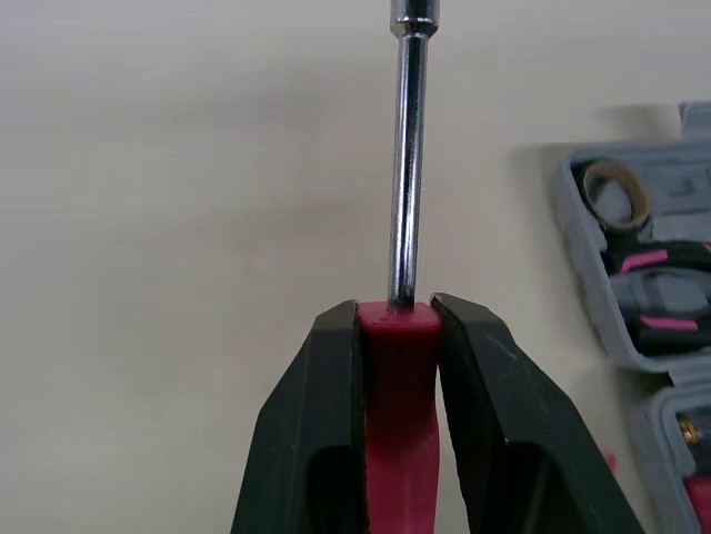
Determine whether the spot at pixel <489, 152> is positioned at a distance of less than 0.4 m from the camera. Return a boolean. true
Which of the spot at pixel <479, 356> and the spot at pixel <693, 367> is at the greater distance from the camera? the spot at pixel <693, 367>
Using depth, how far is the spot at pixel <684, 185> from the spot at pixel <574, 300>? approximately 0.106 m
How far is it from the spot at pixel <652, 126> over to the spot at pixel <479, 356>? approximately 0.280 m
